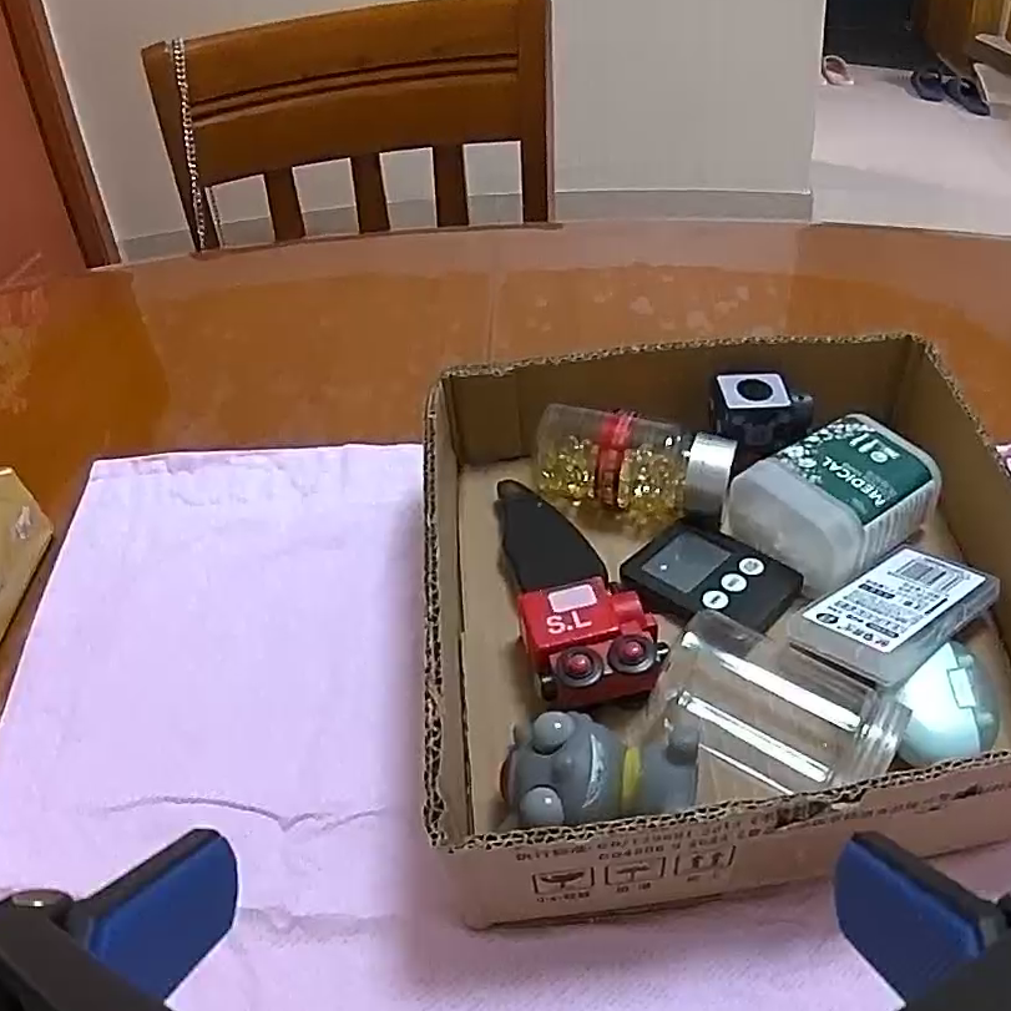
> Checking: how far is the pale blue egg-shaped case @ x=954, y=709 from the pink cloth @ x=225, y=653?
32.0 centimeters
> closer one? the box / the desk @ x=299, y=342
The box.
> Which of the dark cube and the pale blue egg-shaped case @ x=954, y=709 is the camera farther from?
The dark cube is deeper.
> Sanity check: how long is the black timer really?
I'd say 7.1 centimeters.
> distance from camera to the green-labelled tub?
Depth: 38.0 centimeters.
